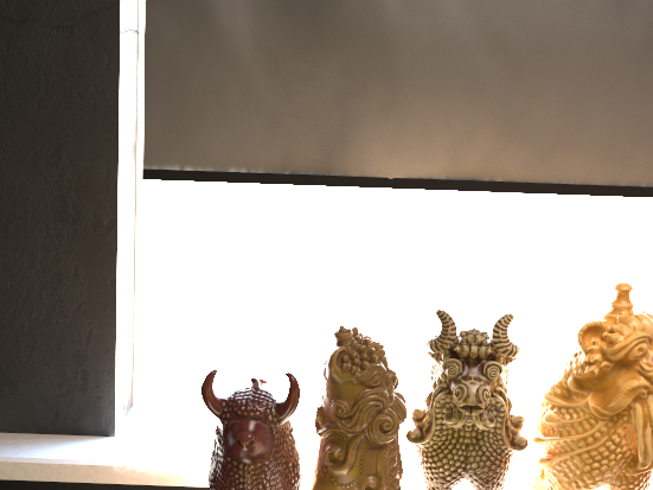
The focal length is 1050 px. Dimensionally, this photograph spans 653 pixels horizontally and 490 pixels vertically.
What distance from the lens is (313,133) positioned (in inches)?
114

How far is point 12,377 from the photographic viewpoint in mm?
2993

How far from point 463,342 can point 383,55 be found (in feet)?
2.91

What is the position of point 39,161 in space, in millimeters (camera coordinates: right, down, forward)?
(-793, -230, 2886)

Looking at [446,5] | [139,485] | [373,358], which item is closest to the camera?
[373,358]

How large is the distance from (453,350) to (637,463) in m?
0.46

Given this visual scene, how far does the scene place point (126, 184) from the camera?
3012 mm

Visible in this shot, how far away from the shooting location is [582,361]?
2288 millimetres

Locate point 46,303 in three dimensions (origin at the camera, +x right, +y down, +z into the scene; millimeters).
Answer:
(-786, 162, 2955)

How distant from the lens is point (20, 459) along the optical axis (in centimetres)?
284

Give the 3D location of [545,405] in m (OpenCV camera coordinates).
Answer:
(0.49, 0.36, 2.39)

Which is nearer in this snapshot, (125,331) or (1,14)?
(1,14)

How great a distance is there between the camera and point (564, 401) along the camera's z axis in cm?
233

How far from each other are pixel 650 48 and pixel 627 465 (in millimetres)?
1147

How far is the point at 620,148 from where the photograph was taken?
288 centimetres

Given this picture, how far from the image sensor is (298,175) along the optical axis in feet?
9.49

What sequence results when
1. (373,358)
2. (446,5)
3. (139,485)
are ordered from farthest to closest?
(139,485)
(446,5)
(373,358)

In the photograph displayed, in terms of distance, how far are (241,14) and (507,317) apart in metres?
1.12

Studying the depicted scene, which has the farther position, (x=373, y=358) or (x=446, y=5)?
(x=446, y=5)

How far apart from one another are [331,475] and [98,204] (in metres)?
1.04

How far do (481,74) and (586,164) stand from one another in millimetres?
385

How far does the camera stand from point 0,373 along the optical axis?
2.99 meters
